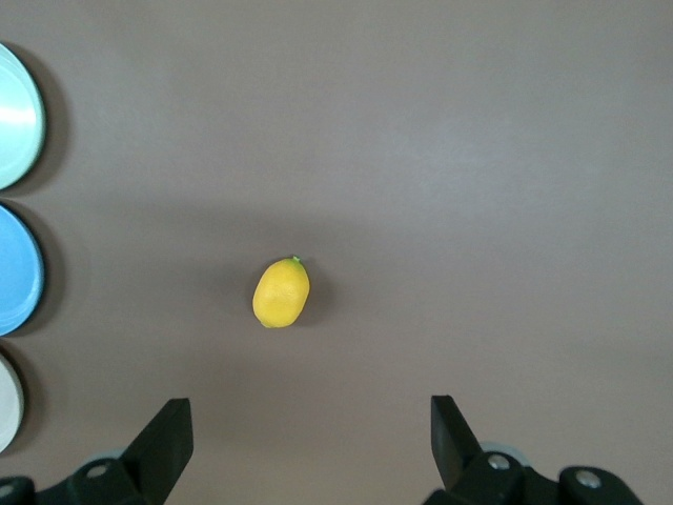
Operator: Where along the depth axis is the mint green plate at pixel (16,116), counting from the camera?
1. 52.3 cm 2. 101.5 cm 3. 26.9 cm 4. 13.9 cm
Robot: 1
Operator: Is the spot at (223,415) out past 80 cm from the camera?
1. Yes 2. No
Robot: 2
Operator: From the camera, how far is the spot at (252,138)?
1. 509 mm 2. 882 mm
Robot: 1
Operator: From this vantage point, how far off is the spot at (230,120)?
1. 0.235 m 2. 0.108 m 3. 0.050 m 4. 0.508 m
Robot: 4
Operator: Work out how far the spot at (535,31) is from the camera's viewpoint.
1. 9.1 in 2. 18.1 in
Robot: 2
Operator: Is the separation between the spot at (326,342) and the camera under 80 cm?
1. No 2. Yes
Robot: 2
